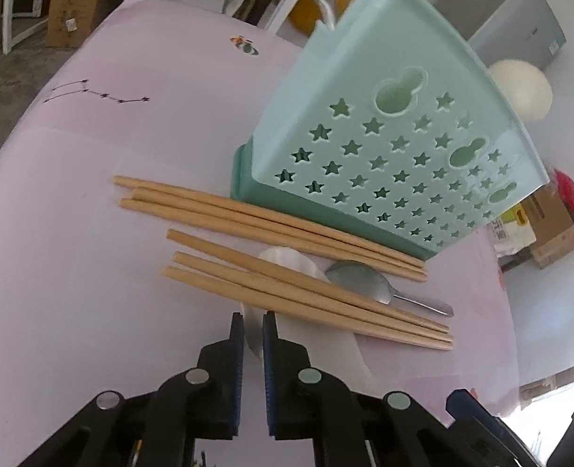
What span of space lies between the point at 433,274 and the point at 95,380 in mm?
275

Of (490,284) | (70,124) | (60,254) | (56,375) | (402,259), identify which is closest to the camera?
(56,375)

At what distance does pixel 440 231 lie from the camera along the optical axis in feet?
0.656

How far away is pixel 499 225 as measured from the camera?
105.9 cm

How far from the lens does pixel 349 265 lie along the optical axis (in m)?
0.181

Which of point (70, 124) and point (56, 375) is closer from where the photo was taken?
point (56, 375)

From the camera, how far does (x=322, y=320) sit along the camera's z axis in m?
0.141

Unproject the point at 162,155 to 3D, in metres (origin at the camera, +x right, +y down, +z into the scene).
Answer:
(-0.072, -0.047, 0.154)

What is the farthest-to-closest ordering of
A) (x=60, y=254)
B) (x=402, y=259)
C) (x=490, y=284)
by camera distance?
(x=490, y=284), (x=402, y=259), (x=60, y=254)

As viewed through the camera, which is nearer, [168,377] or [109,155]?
[168,377]

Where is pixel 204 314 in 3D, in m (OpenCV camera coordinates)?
(-0.037, 0.037, 0.123)

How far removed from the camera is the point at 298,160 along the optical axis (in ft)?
0.465

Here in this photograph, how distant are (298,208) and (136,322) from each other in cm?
10.9

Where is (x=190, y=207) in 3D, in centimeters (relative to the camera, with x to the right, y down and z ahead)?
(-4.9, -1.4, 14.0)

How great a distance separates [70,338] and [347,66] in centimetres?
15.3

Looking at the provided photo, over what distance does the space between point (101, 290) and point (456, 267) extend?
337mm

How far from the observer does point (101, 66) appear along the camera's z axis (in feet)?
0.542

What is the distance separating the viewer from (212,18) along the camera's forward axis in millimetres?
315

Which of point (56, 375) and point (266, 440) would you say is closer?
point (56, 375)

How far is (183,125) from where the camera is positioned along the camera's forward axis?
6.88 inches

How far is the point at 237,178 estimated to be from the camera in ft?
0.557

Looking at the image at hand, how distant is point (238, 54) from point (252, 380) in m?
0.314

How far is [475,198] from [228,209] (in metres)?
0.160
